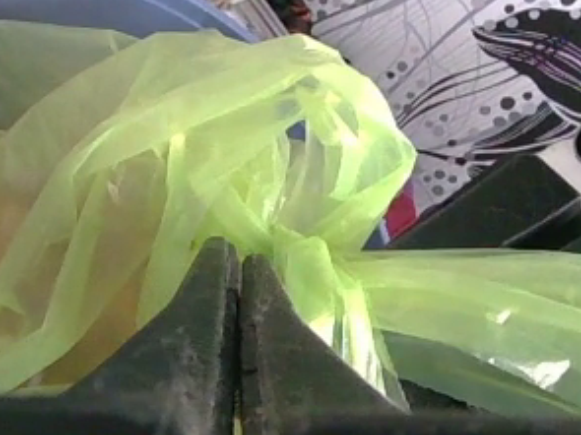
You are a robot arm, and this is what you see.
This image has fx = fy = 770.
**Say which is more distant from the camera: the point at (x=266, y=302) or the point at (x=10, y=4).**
The point at (x=10, y=4).

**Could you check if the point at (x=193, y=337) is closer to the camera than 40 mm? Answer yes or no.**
No.

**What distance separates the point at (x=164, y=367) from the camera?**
Roughly 88 mm.

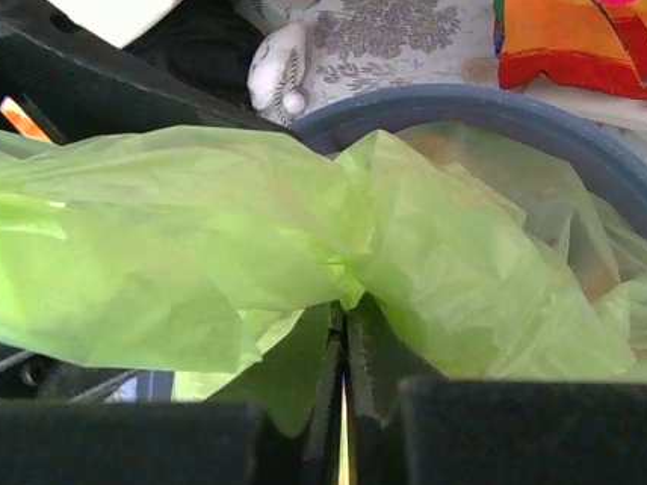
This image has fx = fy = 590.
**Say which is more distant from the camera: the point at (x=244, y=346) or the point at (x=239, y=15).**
The point at (x=239, y=15).

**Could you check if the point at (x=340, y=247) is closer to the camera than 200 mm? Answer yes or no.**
Yes.

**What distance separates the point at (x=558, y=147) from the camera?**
Roughly 237 mm.

